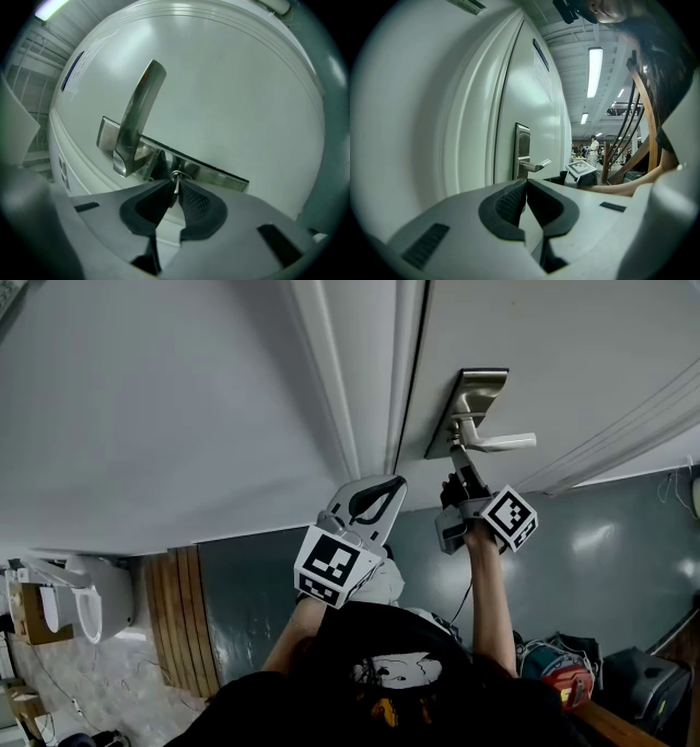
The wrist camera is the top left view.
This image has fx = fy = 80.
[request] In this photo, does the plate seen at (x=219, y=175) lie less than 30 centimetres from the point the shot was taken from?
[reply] yes
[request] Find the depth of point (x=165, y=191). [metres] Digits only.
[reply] 0.087
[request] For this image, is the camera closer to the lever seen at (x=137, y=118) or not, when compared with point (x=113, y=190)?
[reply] yes
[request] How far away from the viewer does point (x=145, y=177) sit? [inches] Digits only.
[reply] 4.9
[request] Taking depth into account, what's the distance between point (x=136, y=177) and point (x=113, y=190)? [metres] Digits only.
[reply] 0.089
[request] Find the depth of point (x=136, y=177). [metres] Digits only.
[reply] 0.141
